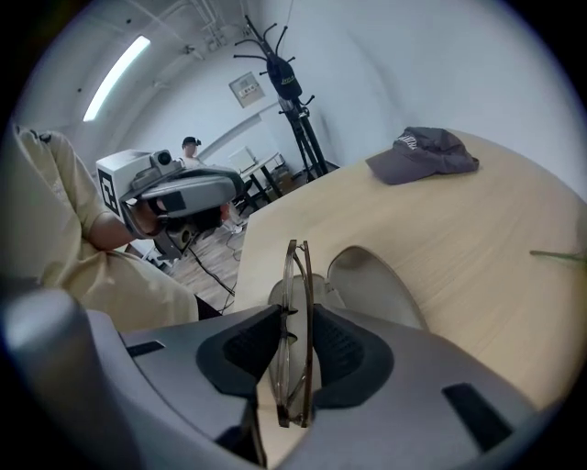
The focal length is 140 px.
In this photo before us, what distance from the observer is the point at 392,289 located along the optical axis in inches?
5.40

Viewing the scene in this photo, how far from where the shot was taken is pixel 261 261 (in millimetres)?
316

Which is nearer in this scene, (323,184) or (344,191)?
(344,191)

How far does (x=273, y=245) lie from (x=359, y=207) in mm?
216

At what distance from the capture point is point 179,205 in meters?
0.110

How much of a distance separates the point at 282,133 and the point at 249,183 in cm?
134.0

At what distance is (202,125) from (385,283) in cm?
375.6

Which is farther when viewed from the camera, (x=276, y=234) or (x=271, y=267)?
(x=276, y=234)

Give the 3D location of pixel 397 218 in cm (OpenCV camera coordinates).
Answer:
(18.7, -3.2, 21.9)

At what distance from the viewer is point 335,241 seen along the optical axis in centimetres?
25.4

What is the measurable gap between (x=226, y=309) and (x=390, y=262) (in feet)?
5.187

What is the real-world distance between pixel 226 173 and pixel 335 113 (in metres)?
2.079

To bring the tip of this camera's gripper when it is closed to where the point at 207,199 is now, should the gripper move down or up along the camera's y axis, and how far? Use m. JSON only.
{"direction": "up", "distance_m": 0.087}

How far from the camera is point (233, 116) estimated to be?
2.210m

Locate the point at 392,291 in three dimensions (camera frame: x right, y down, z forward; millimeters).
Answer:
(113, 65, 136)

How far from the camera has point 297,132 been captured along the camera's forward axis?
0.862 m

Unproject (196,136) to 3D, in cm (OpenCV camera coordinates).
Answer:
(-212.5, -214.8, 225.3)

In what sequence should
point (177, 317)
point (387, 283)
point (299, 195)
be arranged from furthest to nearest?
point (299, 195) → point (177, 317) → point (387, 283)

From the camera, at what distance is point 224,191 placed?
118 millimetres

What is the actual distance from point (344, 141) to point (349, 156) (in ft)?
0.756

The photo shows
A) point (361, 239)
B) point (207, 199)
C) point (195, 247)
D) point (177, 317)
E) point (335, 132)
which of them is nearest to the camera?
point (207, 199)

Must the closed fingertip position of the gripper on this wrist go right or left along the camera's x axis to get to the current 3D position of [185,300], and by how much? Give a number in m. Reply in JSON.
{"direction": "left", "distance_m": 0.327}

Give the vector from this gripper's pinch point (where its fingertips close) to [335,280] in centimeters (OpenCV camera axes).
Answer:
(6.3, 1.0, 7.8)

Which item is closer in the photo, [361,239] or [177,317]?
[361,239]

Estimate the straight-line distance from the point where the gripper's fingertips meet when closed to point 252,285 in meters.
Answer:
0.195

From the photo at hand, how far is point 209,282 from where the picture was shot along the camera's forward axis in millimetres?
1744

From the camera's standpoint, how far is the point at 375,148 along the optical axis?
1183mm
